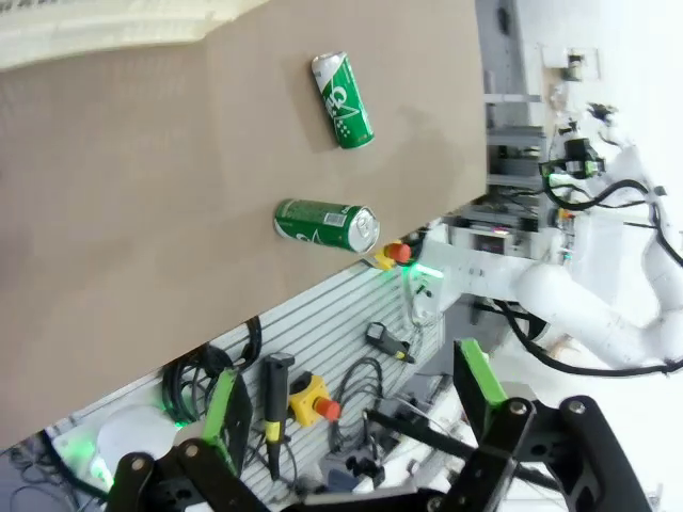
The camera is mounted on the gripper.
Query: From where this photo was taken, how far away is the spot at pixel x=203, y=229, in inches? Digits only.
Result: 16.5
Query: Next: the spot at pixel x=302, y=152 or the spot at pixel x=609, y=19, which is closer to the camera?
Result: spot at pixel x=302, y=152
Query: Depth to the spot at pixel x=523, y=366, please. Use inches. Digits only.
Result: 128.0
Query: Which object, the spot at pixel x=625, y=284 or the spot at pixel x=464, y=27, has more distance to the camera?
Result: spot at pixel x=625, y=284
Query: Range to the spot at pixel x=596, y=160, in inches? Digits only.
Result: 27.4
